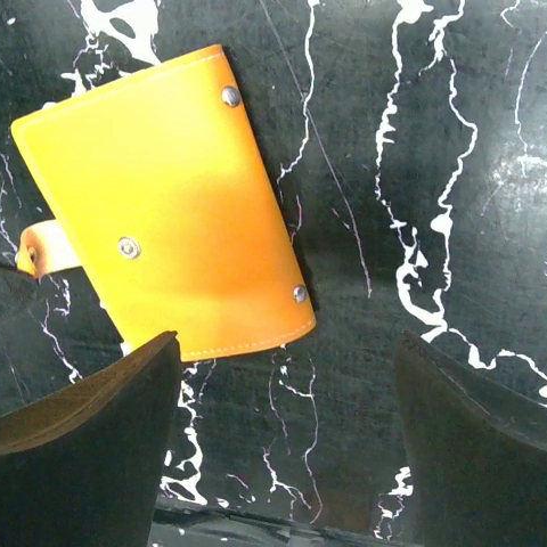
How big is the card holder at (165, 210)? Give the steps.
Actual span ≈ 10.5 cm
Edge pixels: (97, 88), (192, 361)
Span in the image = √((192 - 97)² + (361 - 88)²) = 289 px
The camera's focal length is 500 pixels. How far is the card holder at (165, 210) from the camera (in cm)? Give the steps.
Distance from the camera = focal length · actual span / span in the image = 500 · 10.5 / 289 = 18.2 cm
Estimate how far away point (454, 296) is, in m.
0.183
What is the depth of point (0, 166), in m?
0.202
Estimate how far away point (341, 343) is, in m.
0.204
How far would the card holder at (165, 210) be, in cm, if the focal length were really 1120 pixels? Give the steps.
Distance from the camera = focal length · actual span / span in the image = 1120 · 10.5 / 289 = 40.7 cm
